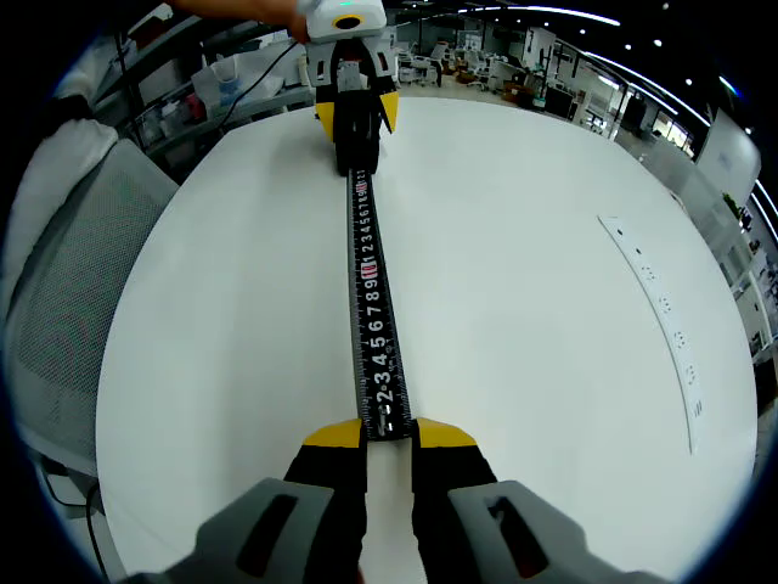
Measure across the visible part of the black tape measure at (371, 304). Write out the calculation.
Actual size ≈ 2.4 cm
Opposite edges: (350, 308), (391, 301)
Size in pixels = √((391 - 350)² + (308 - 301)²) = 42 px
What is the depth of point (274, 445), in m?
0.12
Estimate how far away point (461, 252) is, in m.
0.19
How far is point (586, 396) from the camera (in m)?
0.13
